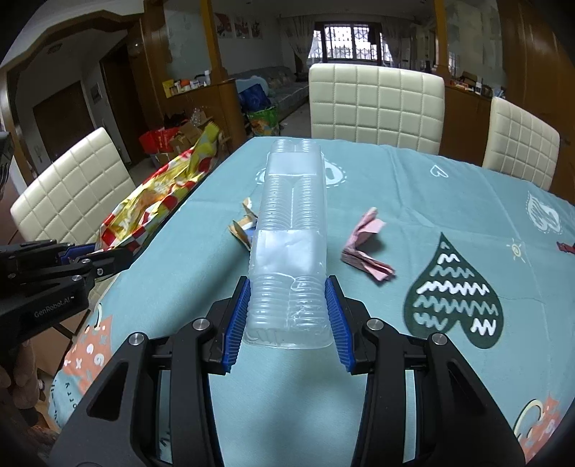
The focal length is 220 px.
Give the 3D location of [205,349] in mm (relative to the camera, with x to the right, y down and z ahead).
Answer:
(-28, 41, 65)

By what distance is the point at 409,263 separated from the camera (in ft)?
0.781

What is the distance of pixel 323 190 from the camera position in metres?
0.150

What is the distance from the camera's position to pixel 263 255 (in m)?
0.119

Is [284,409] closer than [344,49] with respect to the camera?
Yes

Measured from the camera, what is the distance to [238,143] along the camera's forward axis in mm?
2219

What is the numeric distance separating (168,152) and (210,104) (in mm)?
700

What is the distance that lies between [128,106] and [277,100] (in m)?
2.365

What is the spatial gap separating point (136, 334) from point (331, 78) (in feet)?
2.181

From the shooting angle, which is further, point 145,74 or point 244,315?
point 145,74

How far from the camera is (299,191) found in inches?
5.78

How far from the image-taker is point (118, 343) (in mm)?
190

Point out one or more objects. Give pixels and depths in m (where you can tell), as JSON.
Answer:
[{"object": "crumpled pink paper", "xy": [353, 251], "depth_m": 0.230}, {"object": "long clear plastic tray", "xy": [290, 222]}]

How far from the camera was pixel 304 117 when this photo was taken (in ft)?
10.454

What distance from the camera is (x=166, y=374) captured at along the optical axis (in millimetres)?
156

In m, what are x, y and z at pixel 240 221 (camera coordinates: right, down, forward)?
(-0.069, -0.014, 0.324)

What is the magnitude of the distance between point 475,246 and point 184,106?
2.650 meters

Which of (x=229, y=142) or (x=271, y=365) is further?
(x=229, y=142)
